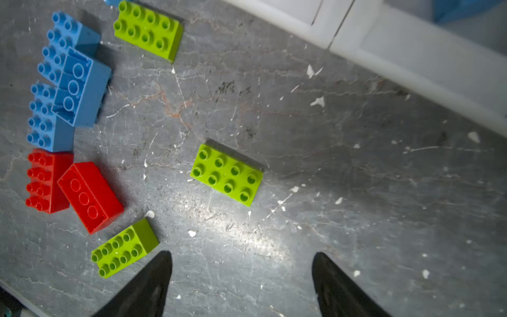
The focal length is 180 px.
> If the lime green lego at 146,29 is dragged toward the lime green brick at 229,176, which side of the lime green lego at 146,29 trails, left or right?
left
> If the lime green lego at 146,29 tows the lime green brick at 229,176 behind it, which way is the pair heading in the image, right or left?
left
